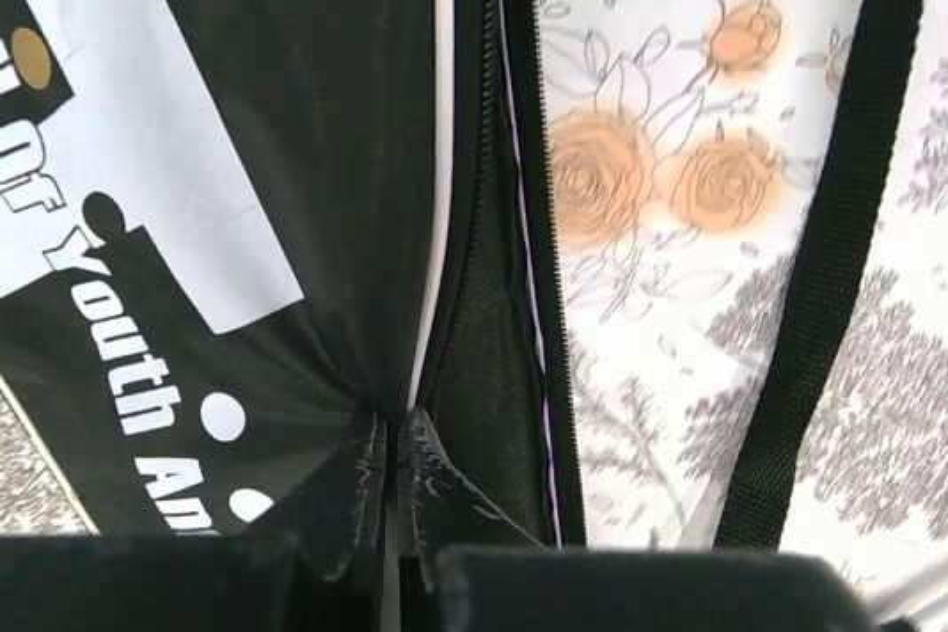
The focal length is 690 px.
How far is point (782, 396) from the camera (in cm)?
22.2
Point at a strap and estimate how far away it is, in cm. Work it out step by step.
Position in the image: (826, 277)
Edge pixels: (807, 218), (871, 235)
Apparent size = sqrt((871 - 807)^2 + (235 - 218)^2) = 66 px
Real size ≈ 2.0 cm
Distance from the camera = focal length * real size / apparent size = 690 * 2.0 / 66 = 20.9 cm
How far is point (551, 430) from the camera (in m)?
0.218
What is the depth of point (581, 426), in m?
0.226
